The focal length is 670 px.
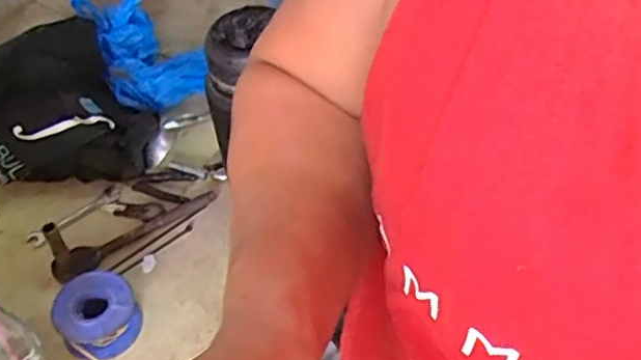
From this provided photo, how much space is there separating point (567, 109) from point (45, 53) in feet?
3.20

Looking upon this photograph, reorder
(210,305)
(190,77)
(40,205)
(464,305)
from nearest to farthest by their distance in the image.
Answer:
(464,305) → (210,305) → (40,205) → (190,77)

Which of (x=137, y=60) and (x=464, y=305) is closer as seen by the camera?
(x=464, y=305)

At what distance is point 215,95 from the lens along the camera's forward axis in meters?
0.81

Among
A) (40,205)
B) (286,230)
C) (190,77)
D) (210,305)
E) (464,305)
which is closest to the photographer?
(464,305)

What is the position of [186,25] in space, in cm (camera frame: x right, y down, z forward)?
(-26.1, -29.7, 129.9)

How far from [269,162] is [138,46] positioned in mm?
865

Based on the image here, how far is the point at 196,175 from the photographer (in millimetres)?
1003

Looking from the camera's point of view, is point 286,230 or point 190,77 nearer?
point 286,230

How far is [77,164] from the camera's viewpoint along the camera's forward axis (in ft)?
3.26

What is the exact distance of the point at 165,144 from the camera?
1.02 m

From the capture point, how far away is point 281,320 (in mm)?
270

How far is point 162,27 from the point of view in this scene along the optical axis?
50.31 inches

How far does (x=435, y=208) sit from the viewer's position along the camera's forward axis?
0.27 meters

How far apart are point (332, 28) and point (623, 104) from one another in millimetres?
188

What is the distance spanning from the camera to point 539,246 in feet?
0.80

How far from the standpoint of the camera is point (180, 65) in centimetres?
112.5

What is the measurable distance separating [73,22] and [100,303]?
1.737ft

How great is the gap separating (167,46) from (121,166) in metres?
0.34

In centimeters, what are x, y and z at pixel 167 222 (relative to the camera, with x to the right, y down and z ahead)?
(-21.9, 6.1, 94.3)

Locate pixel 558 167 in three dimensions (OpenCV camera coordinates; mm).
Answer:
(78, -4, 230)

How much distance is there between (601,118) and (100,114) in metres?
0.90

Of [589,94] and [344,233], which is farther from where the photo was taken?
[344,233]
